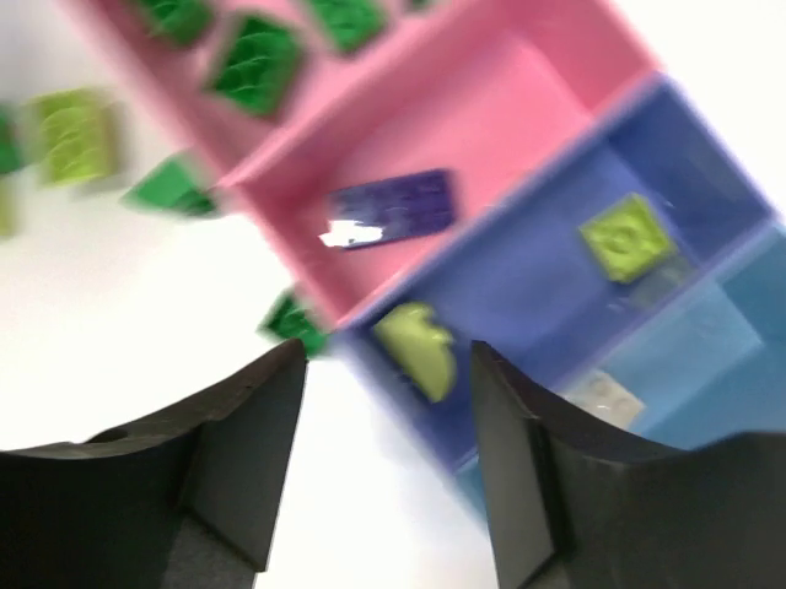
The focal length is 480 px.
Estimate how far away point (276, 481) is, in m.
0.12
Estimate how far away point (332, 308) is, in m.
0.19
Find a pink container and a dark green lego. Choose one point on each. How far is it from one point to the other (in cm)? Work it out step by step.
Pink container: at (479, 88), depth ≈ 25.5 cm
Dark green lego: at (254, 70), depth ≈ 24.0 cm
Offset across the image ≈ 11.5 cm
Depth offset = 25.5 − 24.0 = 1.5 cm
Straight-line distance = √(offset across the image² + depth offset²) = √(11.5² + 1.5²) = 11.6 cm
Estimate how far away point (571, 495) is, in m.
0.06
